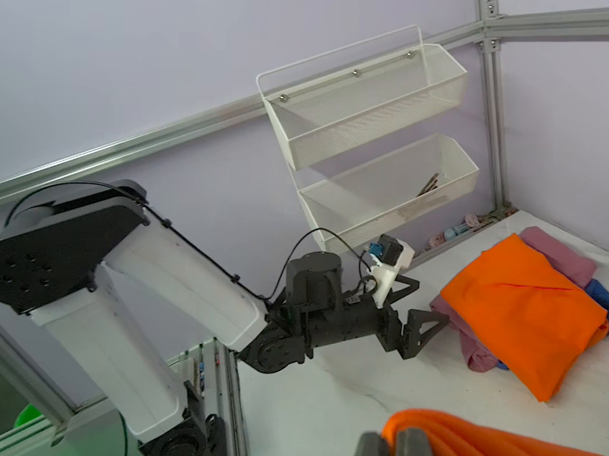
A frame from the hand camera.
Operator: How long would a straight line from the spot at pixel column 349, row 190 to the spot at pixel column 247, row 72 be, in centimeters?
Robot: I'd say 26.4cm.
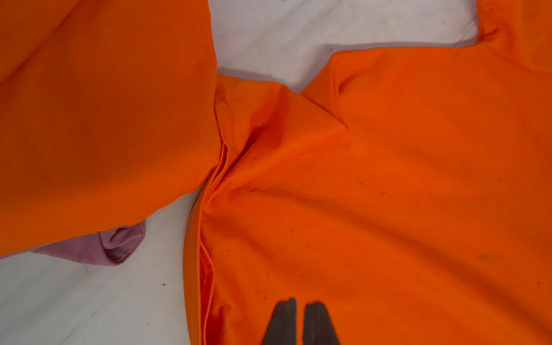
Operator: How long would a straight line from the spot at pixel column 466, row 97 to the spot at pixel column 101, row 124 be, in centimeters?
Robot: I'd say 29.9cm.
